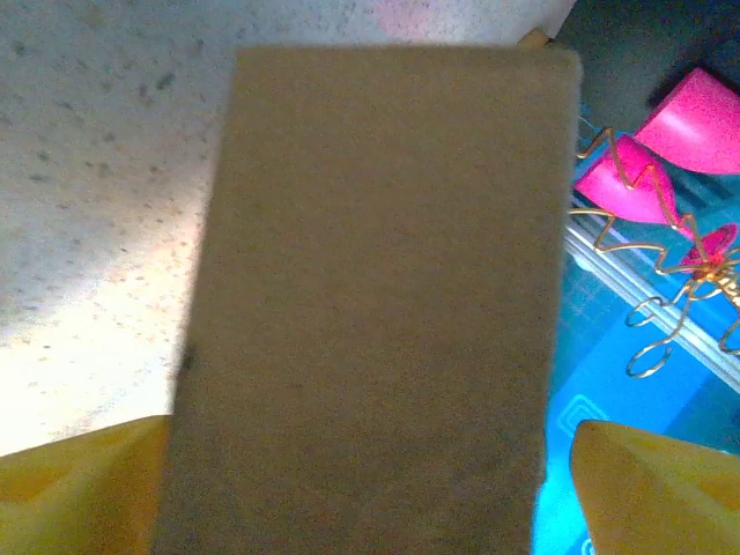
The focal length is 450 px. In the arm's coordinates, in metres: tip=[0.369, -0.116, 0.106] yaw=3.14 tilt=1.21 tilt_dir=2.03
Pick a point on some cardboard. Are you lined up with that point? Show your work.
Cardboard: at (361, 398)
Where the gripper would land, going straight down: (52, 156)
Offset right in the picture ~ 0.009 m
Offset up in the picture ~ 0.024 m, after correcting for the viewing angle (in raw pixels, the point is below the landing spot)
Picture right, in the arm's axes = (cos(yaw), sin(yaw)) = (cos(3.14), sin(3.14)) = (-1.000, 0.002)
Picture up, in the arm's axes = (-sin(yaw), cos(yaw)) = (-0.002, -1.000)
Move = offset right * picture right + offset up * picture up = 0.009 * (-1.000, 0.002) + 0.024 * (-0.002, -1.000) = (-0.009, -0.024) m
Goal = tip + move = (0.369, -0.116) + (-0.009, -0.024) = (0.360, -0.140) m
Distance to move = sqrt((-0.009)**2 + (-0.024)**2) = 0.026 m
Lined up (within 0.02 m)? 0.026 >= 0.02, so no
